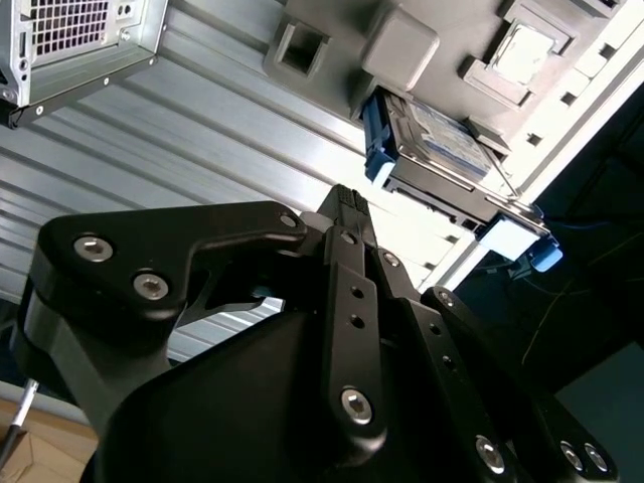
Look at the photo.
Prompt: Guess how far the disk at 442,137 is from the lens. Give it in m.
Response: 0.264 m

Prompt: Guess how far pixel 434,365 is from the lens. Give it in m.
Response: 0.082 m

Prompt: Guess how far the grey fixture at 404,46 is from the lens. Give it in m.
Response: 0.182 m

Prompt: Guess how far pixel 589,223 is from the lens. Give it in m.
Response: 1.234 m

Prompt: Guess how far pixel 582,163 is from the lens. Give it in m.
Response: 1.179 m

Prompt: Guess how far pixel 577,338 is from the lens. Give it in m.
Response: 1.567 m

